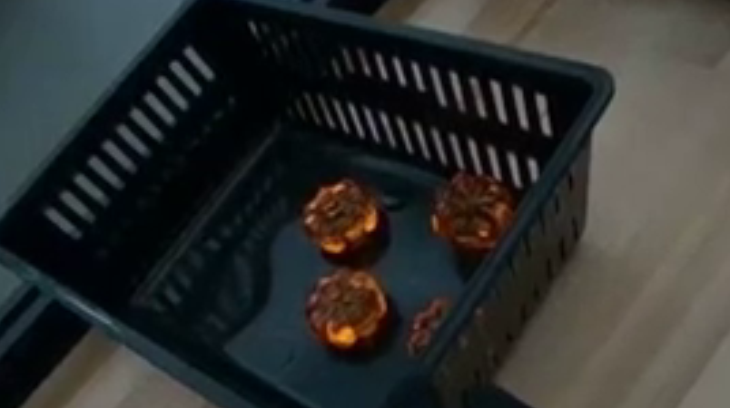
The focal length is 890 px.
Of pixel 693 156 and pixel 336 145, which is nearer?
pixel 693 156

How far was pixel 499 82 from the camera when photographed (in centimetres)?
22.7

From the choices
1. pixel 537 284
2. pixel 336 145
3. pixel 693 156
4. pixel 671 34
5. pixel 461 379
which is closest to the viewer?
pixel 461 379

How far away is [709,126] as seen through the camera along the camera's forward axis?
0.250 metres

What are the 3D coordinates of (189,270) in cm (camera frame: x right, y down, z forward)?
(-5.8, 2.3, 29.6)

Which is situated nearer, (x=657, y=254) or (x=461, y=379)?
(x=461, y=379)

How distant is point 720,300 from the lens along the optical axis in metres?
0.217

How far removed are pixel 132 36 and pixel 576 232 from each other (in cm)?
188.1

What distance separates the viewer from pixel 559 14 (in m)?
0.303

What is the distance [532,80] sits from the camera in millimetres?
217

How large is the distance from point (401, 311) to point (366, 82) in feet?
0.227

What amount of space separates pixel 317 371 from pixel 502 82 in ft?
0.316

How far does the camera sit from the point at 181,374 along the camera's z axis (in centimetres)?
20.1

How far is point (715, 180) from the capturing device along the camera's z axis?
239 millimetres

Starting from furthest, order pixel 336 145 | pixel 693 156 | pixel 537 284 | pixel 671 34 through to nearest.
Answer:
pixel 336 145, pixel 671 34, pixel 693 156, pixel 537 284

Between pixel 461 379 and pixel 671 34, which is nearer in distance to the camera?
pixel 461 379

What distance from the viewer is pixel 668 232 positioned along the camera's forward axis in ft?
0.771

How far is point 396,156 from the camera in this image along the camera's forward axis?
28.4 centimetres

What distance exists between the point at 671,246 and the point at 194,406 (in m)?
0.146

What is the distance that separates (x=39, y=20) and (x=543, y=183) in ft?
7.255

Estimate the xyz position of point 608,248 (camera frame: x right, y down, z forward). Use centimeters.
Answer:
(6.7, 1.2, 23.9)

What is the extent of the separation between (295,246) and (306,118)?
4.8 cm

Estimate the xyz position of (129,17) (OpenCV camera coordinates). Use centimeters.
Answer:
(-52.3, -41.3, 204.3)
